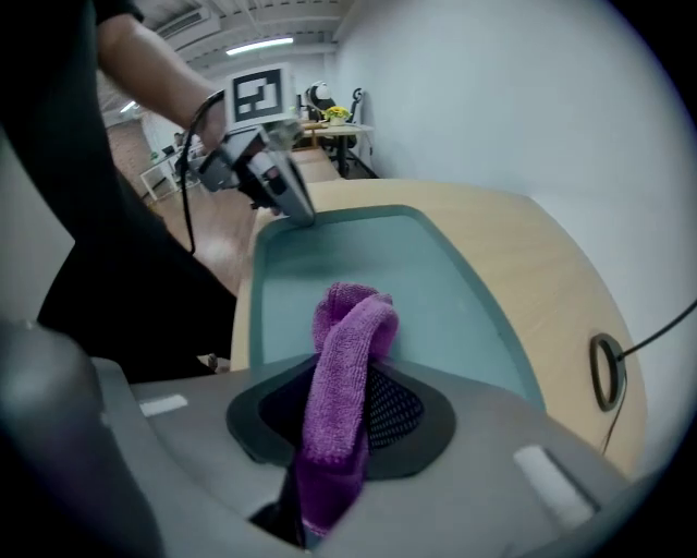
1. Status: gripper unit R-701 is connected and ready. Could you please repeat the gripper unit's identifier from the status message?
R-701
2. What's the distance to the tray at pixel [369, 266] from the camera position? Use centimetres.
18.0 centimeters, roughly.
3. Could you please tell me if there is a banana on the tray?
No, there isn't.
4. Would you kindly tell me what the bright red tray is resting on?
The tray is actually a muted blue-green, and it rests on a light wooden table.
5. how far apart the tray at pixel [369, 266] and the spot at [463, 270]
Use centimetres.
~11.4 centimeters
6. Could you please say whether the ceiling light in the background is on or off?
It is on.
